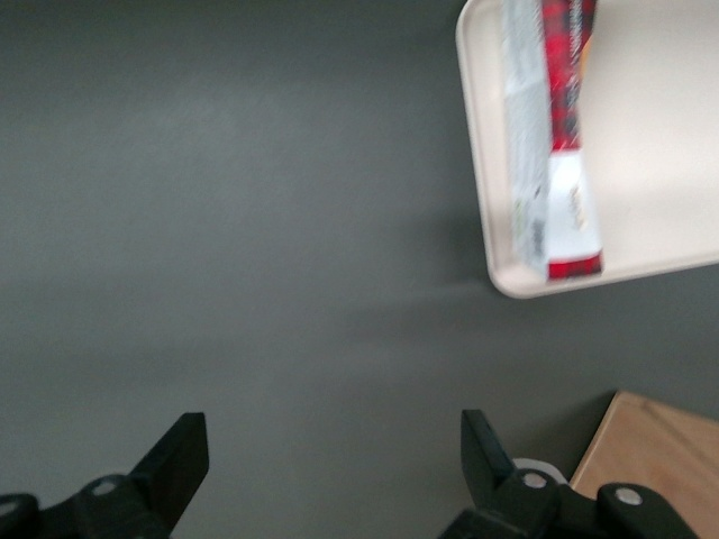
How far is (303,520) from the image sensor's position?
0.486 meters

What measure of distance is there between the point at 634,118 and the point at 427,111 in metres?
0.177

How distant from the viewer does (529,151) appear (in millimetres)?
360

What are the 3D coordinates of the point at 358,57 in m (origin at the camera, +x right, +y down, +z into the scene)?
(-0.003, -0.184, 0.368)

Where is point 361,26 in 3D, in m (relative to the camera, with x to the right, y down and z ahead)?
(-0.001, -0.208, 0.362)

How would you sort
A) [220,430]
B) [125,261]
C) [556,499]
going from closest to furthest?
[556,499] → [125,261] → [220,430]

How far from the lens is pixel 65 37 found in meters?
0.370

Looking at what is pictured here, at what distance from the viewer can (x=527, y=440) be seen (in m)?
0.452

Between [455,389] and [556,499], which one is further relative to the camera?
[455,389]

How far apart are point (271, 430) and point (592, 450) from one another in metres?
0.326

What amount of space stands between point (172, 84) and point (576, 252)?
0.358 metres

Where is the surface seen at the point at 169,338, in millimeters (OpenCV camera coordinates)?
(-195, 63, 436)

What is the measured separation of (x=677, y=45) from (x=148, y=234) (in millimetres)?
488

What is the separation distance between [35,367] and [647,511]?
0.538 m

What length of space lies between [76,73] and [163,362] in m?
0.276

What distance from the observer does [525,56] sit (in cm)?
33.2

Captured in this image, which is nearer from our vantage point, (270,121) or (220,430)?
(270,121)

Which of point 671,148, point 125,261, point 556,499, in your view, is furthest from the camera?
point 125,261

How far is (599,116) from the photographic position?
0.372 metres

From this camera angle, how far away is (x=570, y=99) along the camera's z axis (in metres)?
0.267

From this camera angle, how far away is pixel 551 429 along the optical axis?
0.449 m

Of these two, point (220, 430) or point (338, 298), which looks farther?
point (220, 430)

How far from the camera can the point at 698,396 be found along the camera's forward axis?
17.16 inches
